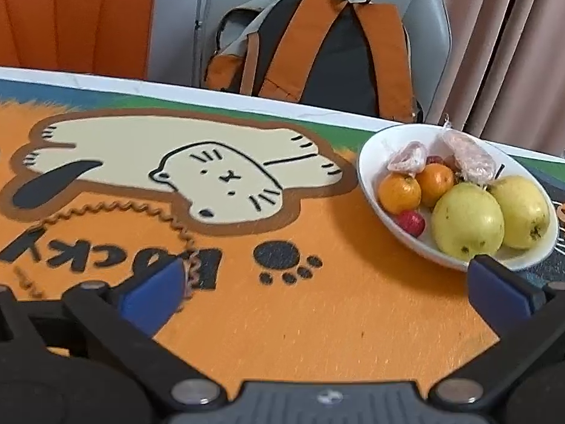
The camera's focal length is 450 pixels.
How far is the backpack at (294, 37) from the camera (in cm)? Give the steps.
Real size: about 34.6 cm
Endpoints: (219, 25), (409, 57)
Size in pixels = sqrt((409 - 219)^2 + (57 - 25)^2) = 193 px
Distance = focal length * real size / size in pixels = 450 * 34.6 / 193 = 80.7 cm
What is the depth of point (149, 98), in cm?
49.0
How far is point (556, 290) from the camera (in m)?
0.093
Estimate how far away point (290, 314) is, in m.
0.306
